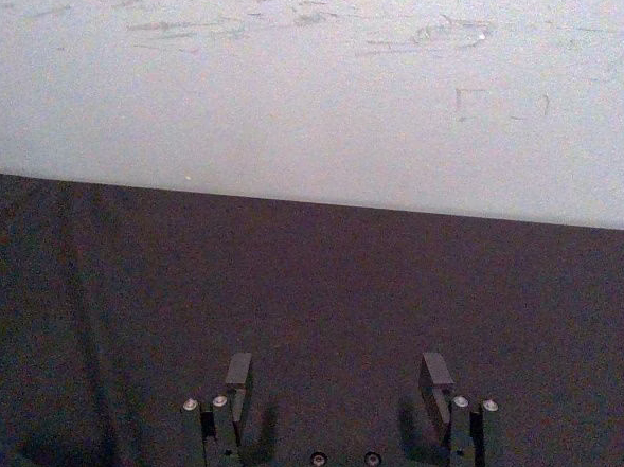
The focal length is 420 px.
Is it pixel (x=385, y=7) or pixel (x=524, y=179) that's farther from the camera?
Pixel (x=524, y=179).
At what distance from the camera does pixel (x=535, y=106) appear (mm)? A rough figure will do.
306 mm.
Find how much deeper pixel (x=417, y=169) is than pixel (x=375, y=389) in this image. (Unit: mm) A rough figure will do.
103 mm.
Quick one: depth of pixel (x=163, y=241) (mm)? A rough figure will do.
377 mm.
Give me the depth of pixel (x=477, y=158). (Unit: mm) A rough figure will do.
345 mm.
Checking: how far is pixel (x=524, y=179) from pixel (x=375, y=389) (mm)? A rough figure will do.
219 mm.
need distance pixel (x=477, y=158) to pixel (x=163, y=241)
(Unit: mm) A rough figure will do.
282 mm.
